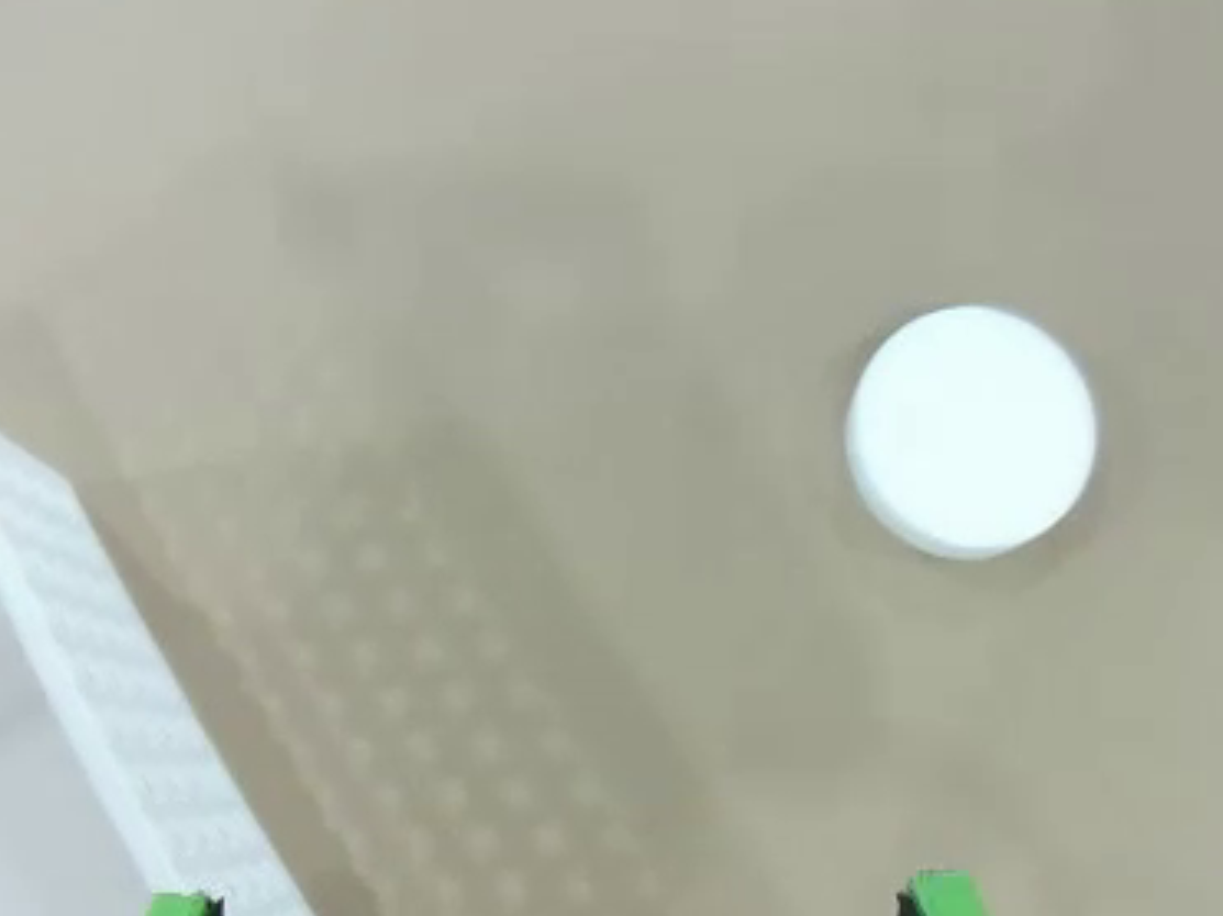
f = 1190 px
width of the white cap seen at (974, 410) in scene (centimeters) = 5.2
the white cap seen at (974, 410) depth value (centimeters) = 24.1
